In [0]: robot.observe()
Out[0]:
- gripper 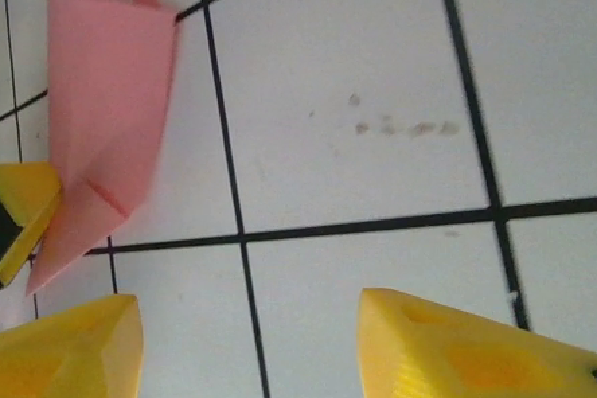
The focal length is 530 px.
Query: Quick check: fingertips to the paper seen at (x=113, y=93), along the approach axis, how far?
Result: 0.187m
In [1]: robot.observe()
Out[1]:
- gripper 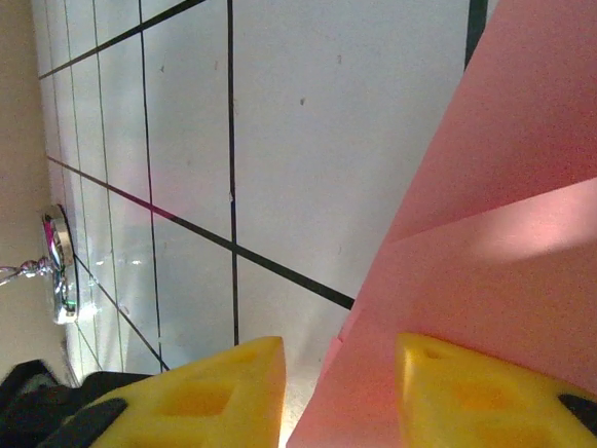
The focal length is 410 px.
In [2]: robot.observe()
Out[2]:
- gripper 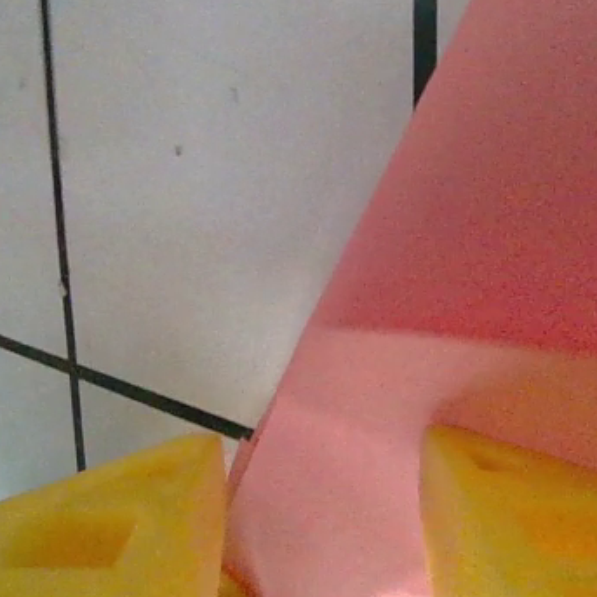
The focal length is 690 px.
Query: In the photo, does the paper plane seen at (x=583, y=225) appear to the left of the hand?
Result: No
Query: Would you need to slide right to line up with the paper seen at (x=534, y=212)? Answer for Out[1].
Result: Yes
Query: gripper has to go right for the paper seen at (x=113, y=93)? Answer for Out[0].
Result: No
